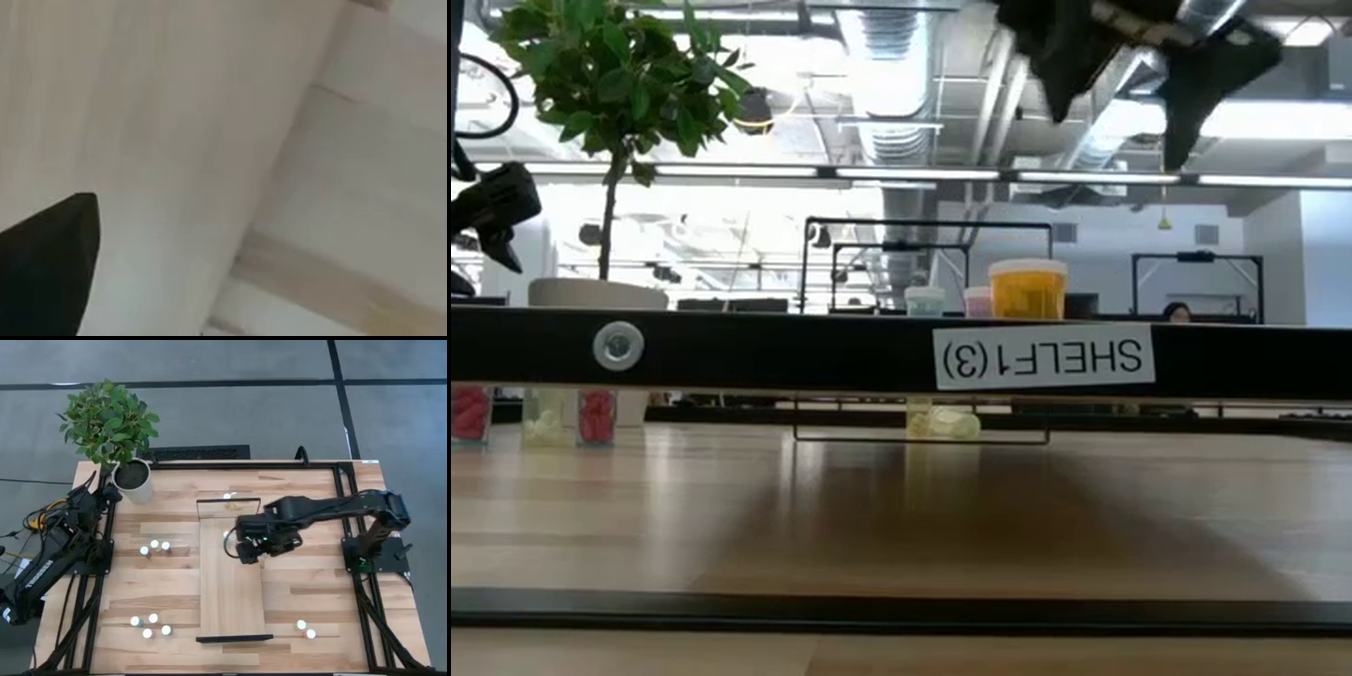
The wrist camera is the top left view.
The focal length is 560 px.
which is deeper the point at (126, 83) or the point at (392, 214)

point at (392, 214)

Find out if the point at (160, 155) is farther than 60 centimetres from the camera
Write 1 for yes and 0 for no.

0

Please estimate how far the point at (150, 18) lies from the point at (143, 108). (Unit: centimetres) Just the number.

4.1

From this vantage point, how far off is the point at (143, 108) (centimetres)? Just the number.

24.6

Along the viewing direction, how far away is the point at (280, 137) (centimetres)? Just the number.

24.0

Seen from the camera, which is farther off, the point at (313, 116) or the point at (150, 18)?

point at (313, 116)

